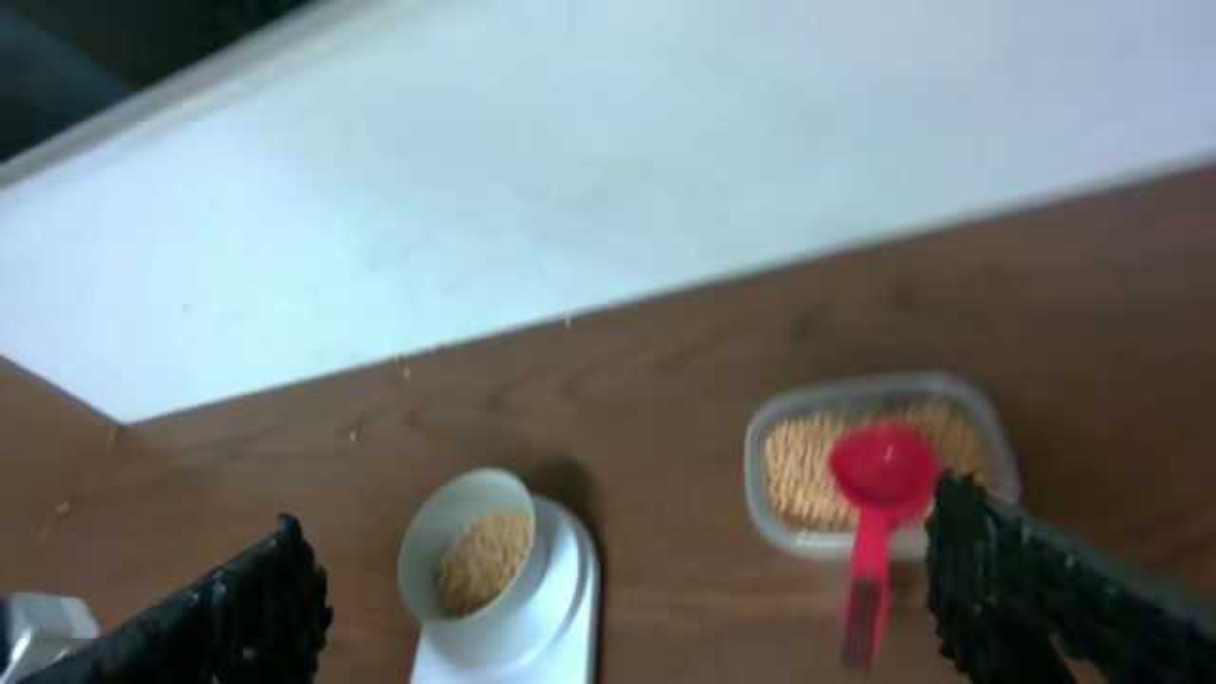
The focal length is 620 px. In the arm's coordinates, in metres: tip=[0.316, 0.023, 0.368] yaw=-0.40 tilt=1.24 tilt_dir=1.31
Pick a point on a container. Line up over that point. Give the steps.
Container: at (855, 398)
Where the gripper would land: below the picture
Error right in the picture ~ 0.077 m
Error up in the picture ~ 0.242 m
Picture right, in the arm's axes = (cos(yaw), sin(yaw)) = (cos(-0.40), sin(-0.40)) = (0.921, -0.389)
Picture up, in the arm's axes = (-sin(yaw), cos(yaw)) = (0.389, 0.921)
Move = error right * picture right + error up * picture up = 0.077 * (0.921, -0.389) + 0.242 * (0.389, 0.921) = (0.165, 0.193) m
Target = tip + move = (0.316, 0.023) + (0.165, 0.193) = (0.481, 0.216) m
Distance to move = sqrt(0.165**2 + 0.193**2) = 0.254 m
Lined up before the move (within 0.02 m)? 0.254 >= 0.02, so no
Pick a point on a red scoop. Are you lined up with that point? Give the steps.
Red scoop: at (884, 464)
Where the gripper would land: below the picture
Error right in the picture ~ 0.080 m
Error up in the picture ~ 0.187 m
Picture right, in the arm's axes = (cos(yaw), sin(yaw)) = (cos(-0.40), sin(-0.40)) = (0.921, -0.389)
Picture up, in the arm's axes = (-sin(yaw), cos(yaw)) = (0.389, 0.921)
Move = error right * picture right + error up * picture up = 0.080 * (0.921, -0.389) + 0.187 * (0.389, 0.921) = (0.146, 0.141) m
Target = tip + move = (0.316, 0.023) + (0.146, 0.141) = (0.462, 0.164) m
Distance to move = sqrt(0.146**2 + 0.141**2) = 0.203 m
Lined up (within 0.02 m)? 0.203 >= 0.02, so no
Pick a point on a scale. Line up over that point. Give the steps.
Scale: at (525, 643)
Where the gripper would land: below the picture
Error right in the picture ~ -0.194 m
Error up in the picture ~ 0.118 m
Picture right, in the arm's axes = (cos(yaw), sin(yaw)) = (cos(-0.40), sin(-0.40)) = (0.921, -0.389)
Picture up, in the arm's axes = (-sin(yaw), cos(yaw)) = (0.389, 0.921)
Move = error right * picture right + error up * picture up = -0.194 * (0.921, -0.389) + 0.118 * (0.389, 0.921) = (-0.133, 0.184) m
Target = tip + move = (0.316, 0.023) + (-0.133, 0.184) = (0.183, 0.207) m
Distance to move = sqrt((-0.133)**2 + 0.184**2) = 0.227 m
Lined up before the move (within 0.02 m)? 0.227 >= 0.02, so no
